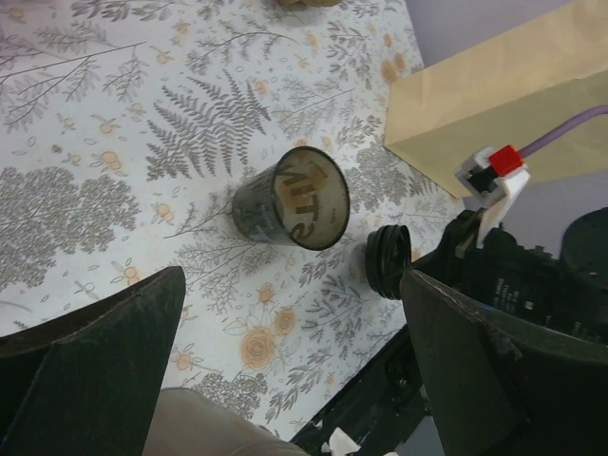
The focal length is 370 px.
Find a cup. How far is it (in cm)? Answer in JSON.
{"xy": [296, 203], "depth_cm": 38.6}
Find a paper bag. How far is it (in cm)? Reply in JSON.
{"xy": [511, 87], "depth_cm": 41.4}
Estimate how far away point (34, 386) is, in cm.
6.5
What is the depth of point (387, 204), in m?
0.531
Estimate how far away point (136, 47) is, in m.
0.325
